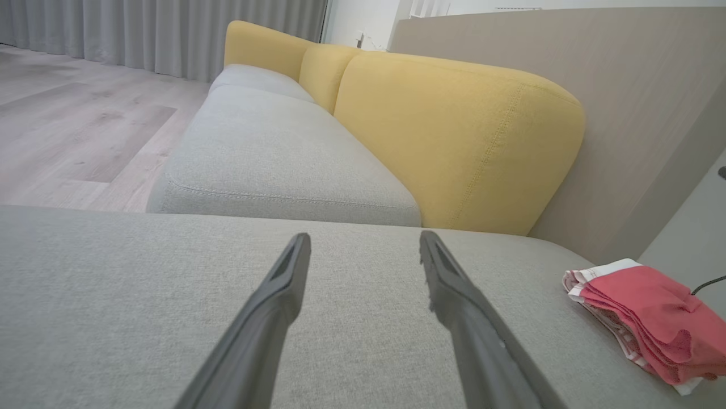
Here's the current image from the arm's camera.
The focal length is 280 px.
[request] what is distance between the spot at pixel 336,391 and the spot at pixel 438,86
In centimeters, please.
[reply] Somewhere around 75.2cm.
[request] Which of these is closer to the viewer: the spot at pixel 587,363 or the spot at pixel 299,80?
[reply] Going with the spot at pixel 587,363.
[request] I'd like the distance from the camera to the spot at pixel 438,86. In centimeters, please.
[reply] It's 73.4cm away.
